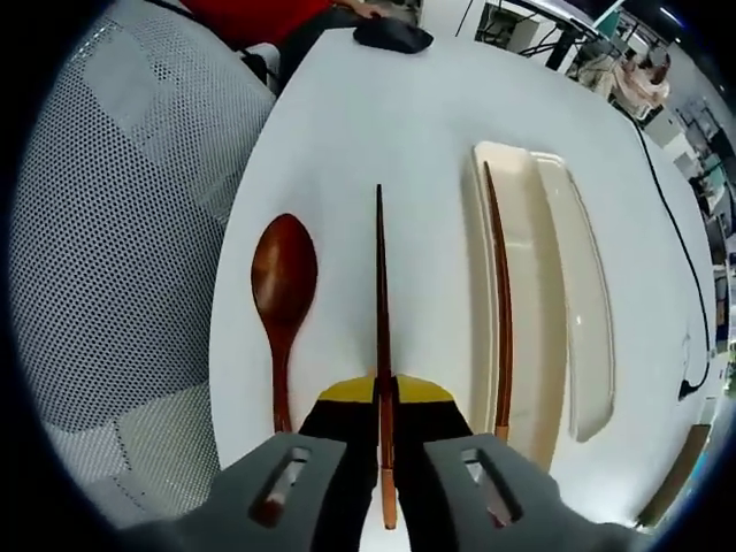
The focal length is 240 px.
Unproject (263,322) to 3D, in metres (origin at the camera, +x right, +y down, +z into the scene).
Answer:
(-0.064, 0.030, 0.120)

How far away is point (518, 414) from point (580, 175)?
0.701 ft

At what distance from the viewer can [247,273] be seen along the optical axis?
135 millimetres

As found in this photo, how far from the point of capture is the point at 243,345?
4.88 inches

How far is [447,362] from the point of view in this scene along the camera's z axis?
0.123 m

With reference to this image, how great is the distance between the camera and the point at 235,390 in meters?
0.117

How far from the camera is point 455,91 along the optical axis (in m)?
0.180

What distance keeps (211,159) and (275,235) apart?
3.83 inches

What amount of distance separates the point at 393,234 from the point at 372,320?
51mm

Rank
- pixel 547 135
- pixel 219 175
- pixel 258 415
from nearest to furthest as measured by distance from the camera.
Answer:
pixel 258 415, pixel 219 175, pixel 547 135

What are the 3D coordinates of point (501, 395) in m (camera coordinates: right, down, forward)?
(0.070, 0.074, 0.114)

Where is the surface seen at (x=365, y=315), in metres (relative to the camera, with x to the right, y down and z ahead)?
(-0.008, 0.026, 0.130)

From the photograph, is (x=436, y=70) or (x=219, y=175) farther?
(x=436, y=70)

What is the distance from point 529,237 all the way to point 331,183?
136 millimetres

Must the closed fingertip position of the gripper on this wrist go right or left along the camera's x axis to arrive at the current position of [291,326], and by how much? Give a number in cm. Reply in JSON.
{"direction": "left", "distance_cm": 5.9}

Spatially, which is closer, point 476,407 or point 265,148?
point 476,407

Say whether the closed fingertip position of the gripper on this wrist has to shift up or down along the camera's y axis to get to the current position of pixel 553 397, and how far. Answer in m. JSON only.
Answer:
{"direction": "down", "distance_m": 0.025}

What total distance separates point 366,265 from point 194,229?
0.129 m

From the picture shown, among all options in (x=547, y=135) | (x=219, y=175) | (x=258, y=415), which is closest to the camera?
(x=258, y=415)

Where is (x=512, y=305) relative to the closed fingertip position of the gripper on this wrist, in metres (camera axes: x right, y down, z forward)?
(0.067, -0.033, 0.000)

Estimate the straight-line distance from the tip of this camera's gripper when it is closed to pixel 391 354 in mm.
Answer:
11

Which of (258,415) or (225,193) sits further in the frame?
(225,193)

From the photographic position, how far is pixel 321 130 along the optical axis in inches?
6.41

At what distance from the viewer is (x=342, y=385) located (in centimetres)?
9.4

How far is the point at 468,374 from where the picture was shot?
0.121 meters

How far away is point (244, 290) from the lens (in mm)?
132

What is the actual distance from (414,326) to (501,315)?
52 mm
